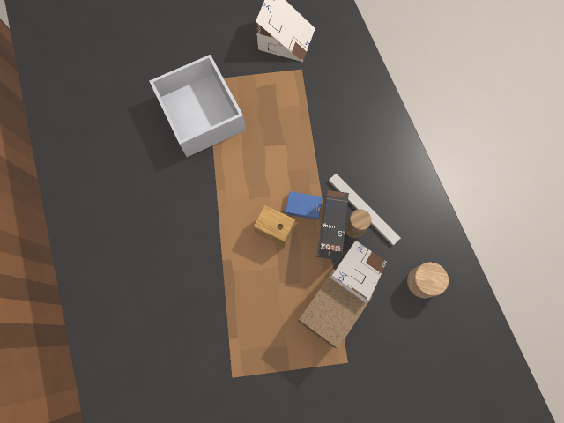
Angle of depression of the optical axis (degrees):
74
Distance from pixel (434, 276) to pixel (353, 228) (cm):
15.9
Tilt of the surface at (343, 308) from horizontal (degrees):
0
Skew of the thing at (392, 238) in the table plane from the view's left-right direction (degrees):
48
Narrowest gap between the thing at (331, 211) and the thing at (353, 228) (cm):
0.8
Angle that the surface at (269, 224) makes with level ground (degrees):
0
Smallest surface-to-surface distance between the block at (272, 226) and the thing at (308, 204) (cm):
1.4
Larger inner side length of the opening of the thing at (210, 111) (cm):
14.1
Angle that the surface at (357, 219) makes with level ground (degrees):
0
